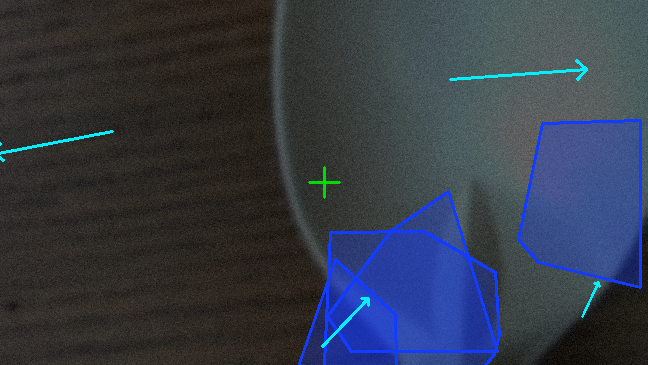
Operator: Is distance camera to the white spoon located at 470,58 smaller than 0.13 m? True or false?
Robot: true
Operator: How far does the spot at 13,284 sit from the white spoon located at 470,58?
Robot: Around 0.062 m, point to point.
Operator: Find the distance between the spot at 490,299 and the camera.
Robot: Depth: 0.085 m.
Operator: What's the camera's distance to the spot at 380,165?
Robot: I'd say 0.086 m.
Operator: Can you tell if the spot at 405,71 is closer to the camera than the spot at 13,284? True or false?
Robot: true
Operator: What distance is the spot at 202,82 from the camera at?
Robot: 0.092 m.
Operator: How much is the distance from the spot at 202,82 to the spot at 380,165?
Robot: Roughly 0.022 m in a straight line.
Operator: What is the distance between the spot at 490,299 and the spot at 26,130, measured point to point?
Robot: It comes to 0.056 m.
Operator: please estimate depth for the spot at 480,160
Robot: Roughly 0.084 m from the viewpoint.
